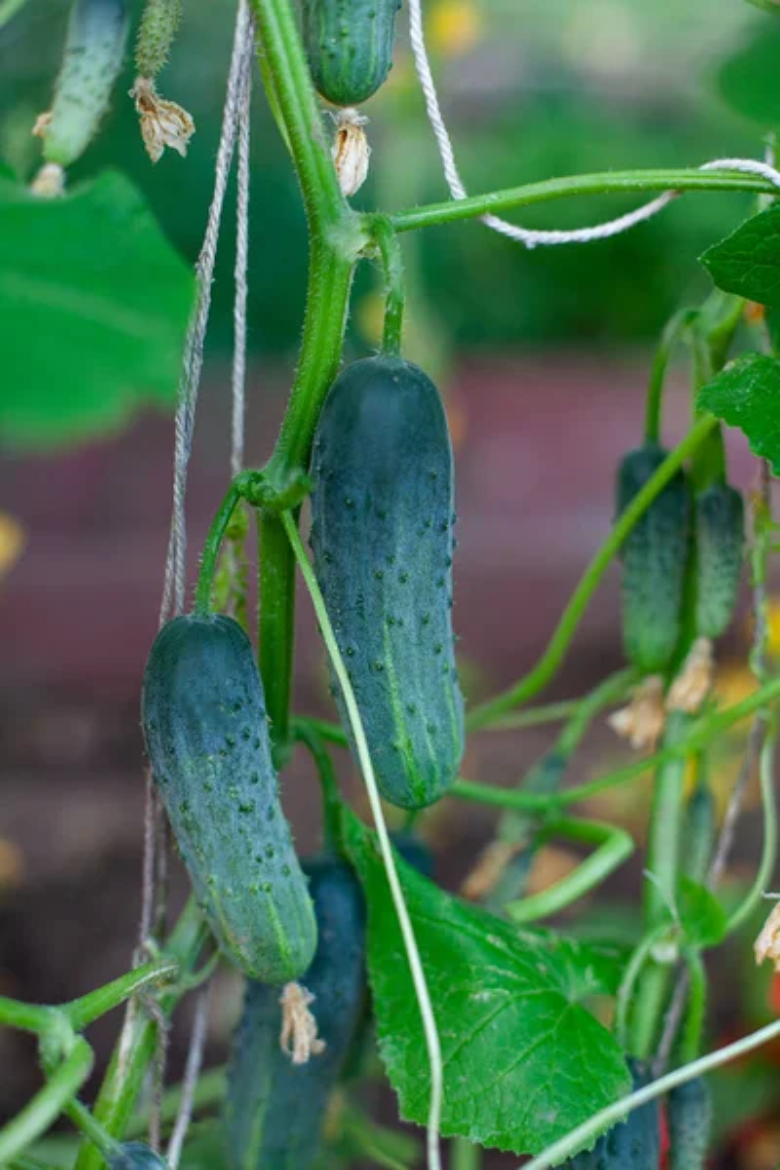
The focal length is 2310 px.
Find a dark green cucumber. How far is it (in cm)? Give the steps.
Location: (390, 568)
Opposite edges: (371, 361), (414, 806)
Span in the image = √((414 - 371)² + (806 - 361)²) = 447 px
True span ≈ 10.1 cm
Distance from the camera = focal length · true span / span in the image = 2310 · 10.1 / 447 = 52.2 cm
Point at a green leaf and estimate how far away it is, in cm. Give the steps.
Location: (482, 1016)
Opposite edges: (346, 814), (572, 1126)
Span in the image = √((572 - 346)² + (1126 - 814)²) = 385 px
True span ≈ 9.6 cm
Distance from the camera = focal length · true span / span in the image = 2310 · 9.6 / 385 = 57.6 cm
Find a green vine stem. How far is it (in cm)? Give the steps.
Location: (591, 584)
Opposite edges: (478, 728), (708, 416)
Span in the image = √((708 - 478)² + (728 - 416)²) = 388 px
True span ≈ 11.1 cm
Distance from the camera = focal length · true span / span in the image = 2310 · 11.1 / 388 = 66.1 cm
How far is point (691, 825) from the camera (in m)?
0.665
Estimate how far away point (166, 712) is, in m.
0.530
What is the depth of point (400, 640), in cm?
53.0
